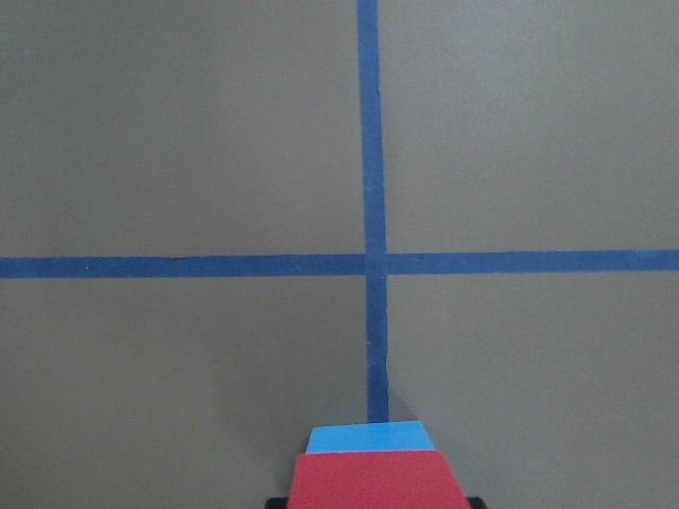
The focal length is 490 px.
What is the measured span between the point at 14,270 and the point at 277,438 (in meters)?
0.149

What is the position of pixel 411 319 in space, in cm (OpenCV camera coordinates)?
(3.4, 3.0, 23.1)

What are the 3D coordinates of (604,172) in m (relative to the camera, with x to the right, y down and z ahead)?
(0.125, -0.040, 0.232)

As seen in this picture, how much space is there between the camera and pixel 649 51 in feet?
0.766

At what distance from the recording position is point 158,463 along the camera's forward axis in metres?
0.230

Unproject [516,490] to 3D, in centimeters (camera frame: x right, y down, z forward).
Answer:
(8.1, 10.8, 22.6)

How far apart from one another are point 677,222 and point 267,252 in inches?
7.59

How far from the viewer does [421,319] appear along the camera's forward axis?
230mm

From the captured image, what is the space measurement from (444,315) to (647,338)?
9.5cm

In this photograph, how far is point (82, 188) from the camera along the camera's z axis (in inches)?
9.31

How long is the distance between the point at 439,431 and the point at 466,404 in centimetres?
1.7

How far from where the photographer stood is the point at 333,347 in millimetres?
231

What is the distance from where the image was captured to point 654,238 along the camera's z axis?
0.230 metres

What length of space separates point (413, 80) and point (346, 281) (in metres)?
0.101

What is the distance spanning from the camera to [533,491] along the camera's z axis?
0.226m

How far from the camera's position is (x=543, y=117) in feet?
0.765

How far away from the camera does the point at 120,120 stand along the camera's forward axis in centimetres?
23.7

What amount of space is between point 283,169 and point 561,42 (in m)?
0.146
